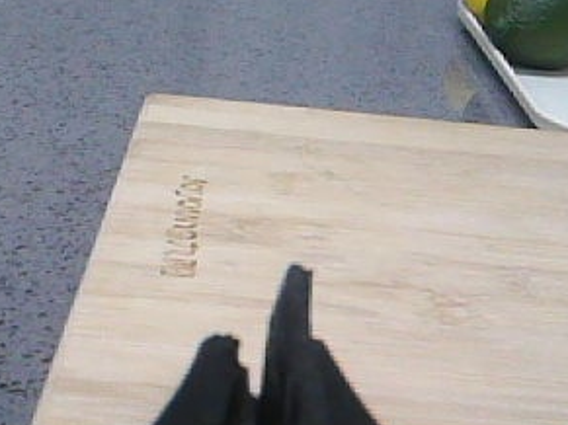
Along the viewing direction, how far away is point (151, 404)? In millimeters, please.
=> 222 mm
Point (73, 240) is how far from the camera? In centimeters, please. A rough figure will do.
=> 32 cm
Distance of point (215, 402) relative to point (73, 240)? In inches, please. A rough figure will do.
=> 9 in
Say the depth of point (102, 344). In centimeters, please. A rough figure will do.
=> 24 cm
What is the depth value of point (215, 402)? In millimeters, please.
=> 104 mm
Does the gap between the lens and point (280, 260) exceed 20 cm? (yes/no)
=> yes
